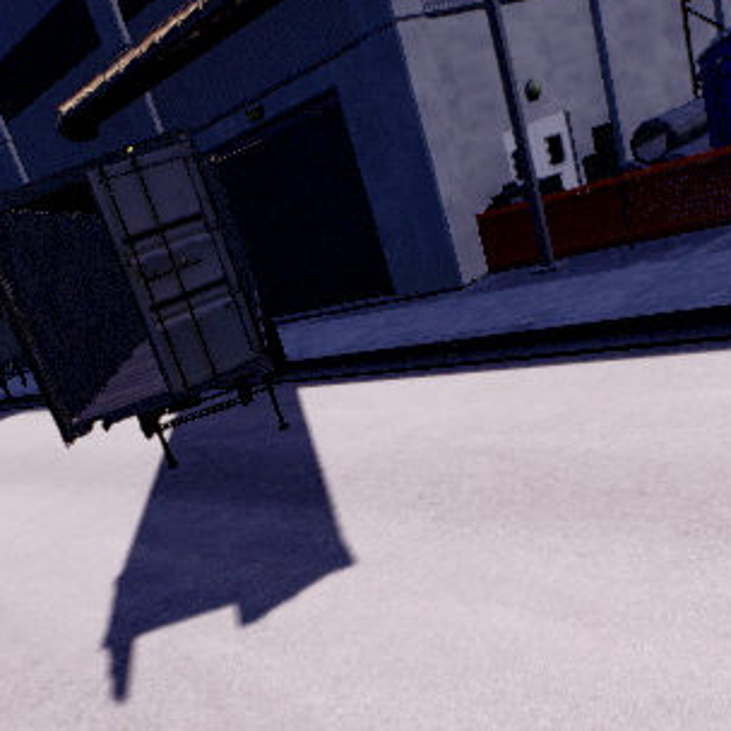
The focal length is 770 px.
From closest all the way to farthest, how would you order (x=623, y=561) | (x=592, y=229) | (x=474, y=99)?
(x=623, y=561) < (x=592, y=229) < (x=474, y=99)

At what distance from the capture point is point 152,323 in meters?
7.17

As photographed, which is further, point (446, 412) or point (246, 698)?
point (446, 412)

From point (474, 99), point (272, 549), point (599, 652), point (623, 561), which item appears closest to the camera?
point (599, 652)

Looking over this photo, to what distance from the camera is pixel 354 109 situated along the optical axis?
667 inches

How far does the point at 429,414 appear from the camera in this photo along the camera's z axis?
9.49 m

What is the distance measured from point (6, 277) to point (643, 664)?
6.43 metres

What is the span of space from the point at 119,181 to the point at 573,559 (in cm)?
500

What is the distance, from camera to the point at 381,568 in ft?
19.7

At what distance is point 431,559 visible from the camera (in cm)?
592

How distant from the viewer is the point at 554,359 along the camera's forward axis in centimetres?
1015

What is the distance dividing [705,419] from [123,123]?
1908cm

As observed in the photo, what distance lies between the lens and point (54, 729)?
498 centimetres

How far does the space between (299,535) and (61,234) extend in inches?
227

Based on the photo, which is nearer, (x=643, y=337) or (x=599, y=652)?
(x=599, y=652)

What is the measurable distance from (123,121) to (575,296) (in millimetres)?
15020

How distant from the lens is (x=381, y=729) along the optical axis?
4123mm

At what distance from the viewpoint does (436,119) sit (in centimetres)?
1621

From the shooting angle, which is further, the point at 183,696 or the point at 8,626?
the point at 8,626

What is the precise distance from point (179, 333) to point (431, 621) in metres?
3.78

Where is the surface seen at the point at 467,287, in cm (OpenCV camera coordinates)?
(201, -146, 1661)

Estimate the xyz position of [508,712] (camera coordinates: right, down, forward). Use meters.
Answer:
(0.76, 1.88, 4.01)

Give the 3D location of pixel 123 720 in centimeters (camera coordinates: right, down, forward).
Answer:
(-167, 246, 487)
